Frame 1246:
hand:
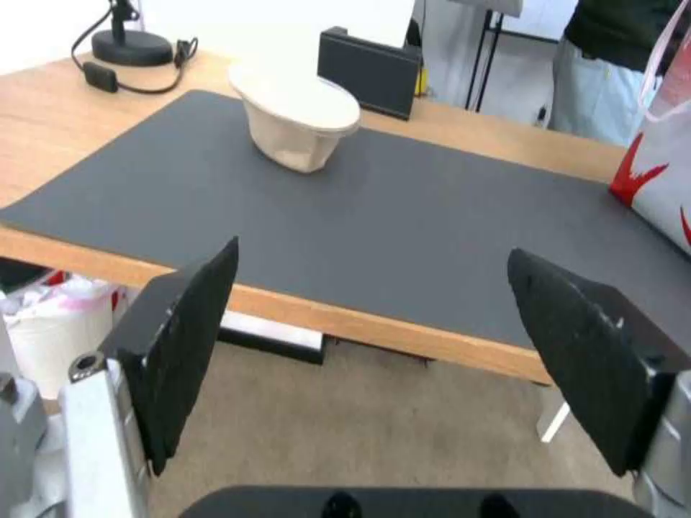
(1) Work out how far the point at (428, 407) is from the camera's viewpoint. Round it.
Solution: Around 121 centimeters
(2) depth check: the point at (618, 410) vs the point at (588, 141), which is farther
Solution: The point at (588, 141)
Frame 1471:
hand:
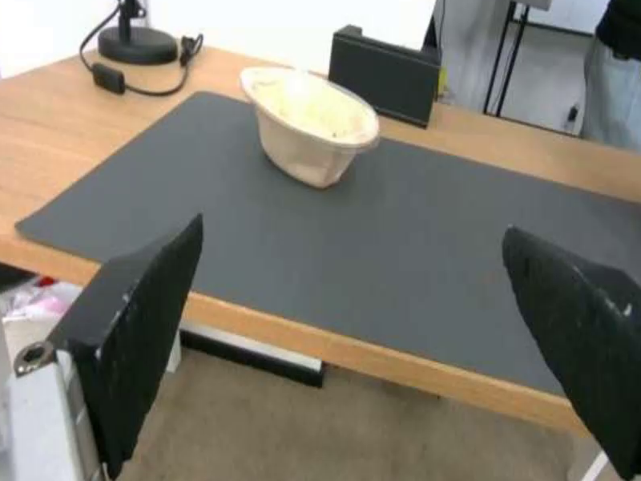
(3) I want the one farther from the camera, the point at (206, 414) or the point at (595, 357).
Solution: The point at (206, 414)
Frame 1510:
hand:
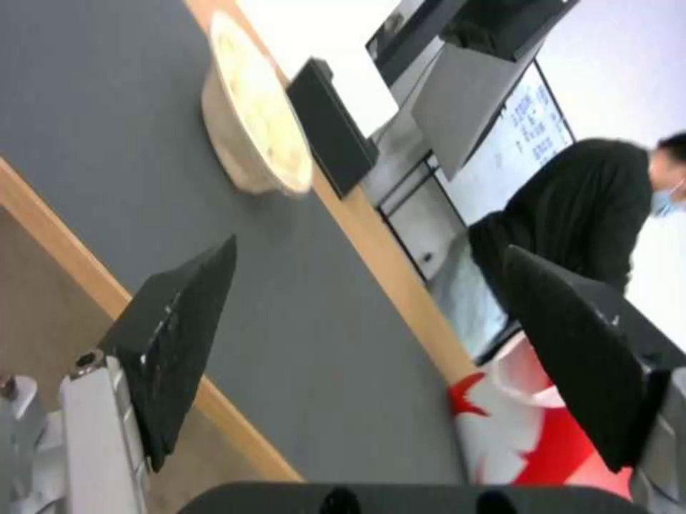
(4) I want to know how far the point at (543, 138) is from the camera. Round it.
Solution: Around 266 centimeters
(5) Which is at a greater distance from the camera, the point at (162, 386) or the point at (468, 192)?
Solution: The point at (468, 192)
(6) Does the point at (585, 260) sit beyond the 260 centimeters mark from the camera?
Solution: No
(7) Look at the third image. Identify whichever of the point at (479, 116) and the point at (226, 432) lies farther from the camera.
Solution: The point at (479, 116)
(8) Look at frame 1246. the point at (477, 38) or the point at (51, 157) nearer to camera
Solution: The point at (51, 157)
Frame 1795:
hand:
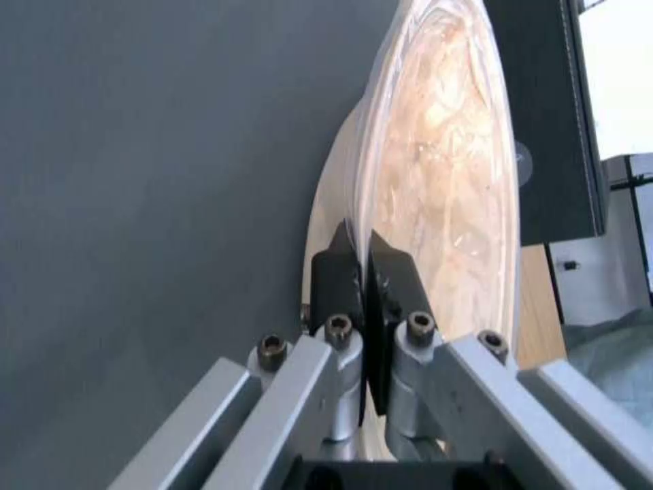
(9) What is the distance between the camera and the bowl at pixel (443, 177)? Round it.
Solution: Around 18 centimeters
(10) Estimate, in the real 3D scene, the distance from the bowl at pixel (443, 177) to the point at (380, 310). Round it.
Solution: Around 10 centimeters
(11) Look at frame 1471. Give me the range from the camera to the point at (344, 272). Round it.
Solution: Around 38 centimeters
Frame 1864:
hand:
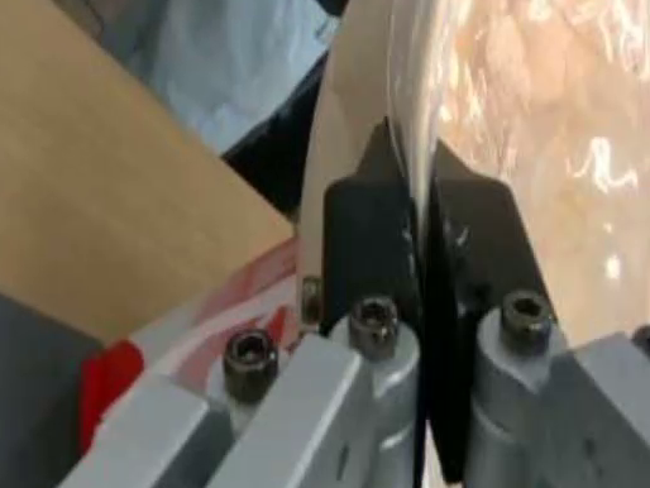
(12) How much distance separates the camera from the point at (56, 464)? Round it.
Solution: Around 45 centimeters
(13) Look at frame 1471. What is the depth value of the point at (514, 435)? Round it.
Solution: Around 126 centimeters
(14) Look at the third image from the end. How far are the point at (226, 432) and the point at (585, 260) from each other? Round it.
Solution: Around 133 centimeters
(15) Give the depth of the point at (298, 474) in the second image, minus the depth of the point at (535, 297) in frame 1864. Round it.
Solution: 96 centimeters
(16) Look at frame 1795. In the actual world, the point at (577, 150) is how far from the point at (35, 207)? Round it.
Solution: Around 39 centimeters
